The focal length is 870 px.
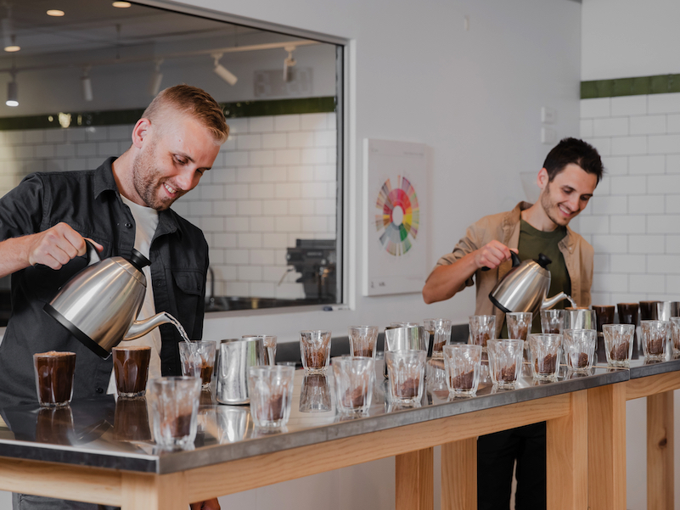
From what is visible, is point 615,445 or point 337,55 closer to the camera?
point 615,445

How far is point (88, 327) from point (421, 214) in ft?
8.63

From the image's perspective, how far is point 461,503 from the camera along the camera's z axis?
2.59 m

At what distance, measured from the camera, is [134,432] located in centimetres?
135

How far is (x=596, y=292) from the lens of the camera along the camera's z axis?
5.01 metres

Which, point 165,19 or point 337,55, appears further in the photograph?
point 337,55

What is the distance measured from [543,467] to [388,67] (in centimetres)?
188

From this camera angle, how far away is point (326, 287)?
3.76m

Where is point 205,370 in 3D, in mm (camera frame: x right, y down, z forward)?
(-269, 232, 1752)

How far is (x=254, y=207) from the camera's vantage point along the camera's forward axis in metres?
3.66

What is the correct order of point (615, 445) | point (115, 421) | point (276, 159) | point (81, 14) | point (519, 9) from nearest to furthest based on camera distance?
1. point (115, 421)
2. point (615, 445)
3. point (81, 14)
4. point (276, 159)
5. point (519, 9)

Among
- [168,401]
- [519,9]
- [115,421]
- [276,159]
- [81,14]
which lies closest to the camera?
[168,401]

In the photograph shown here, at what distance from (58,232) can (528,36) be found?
366 cm

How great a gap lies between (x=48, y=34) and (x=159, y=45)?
45 centimetres

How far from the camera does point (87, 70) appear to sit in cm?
305

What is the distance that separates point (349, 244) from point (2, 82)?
1559 mm

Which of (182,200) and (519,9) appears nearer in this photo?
(182,200)

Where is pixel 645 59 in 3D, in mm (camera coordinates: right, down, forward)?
(1759, -1125, 4929)

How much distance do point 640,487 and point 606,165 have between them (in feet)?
6.10

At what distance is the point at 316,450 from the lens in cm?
141

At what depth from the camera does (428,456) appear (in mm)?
2380

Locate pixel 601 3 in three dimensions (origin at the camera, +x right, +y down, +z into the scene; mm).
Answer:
(1539, -1480, 5059)

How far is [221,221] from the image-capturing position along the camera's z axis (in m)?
3.56
